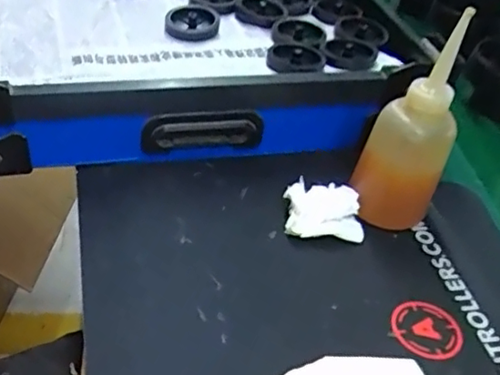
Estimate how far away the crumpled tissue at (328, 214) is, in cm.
47.6
